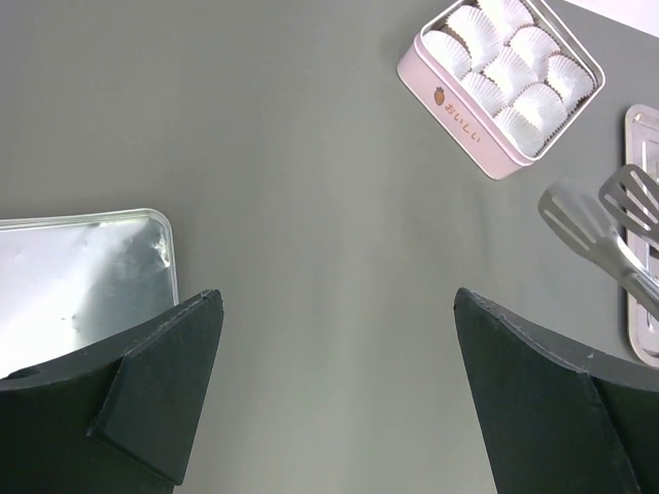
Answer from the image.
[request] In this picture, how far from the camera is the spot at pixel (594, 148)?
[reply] Its depth is about 20.4in.
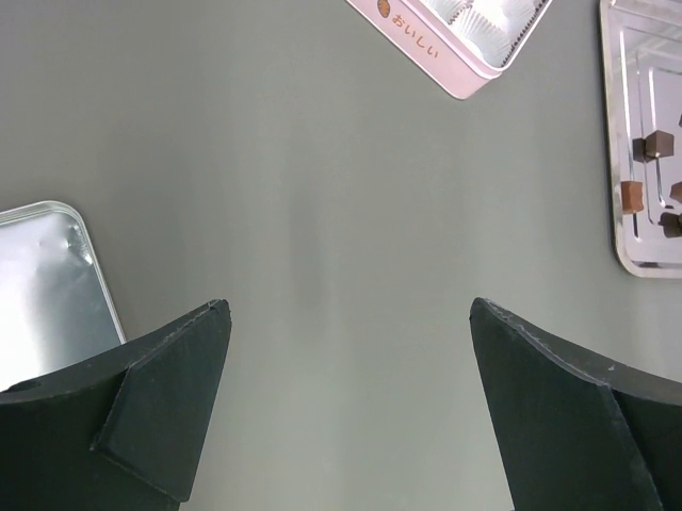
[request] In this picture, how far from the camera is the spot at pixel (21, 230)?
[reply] Its depth is about 11.3in.
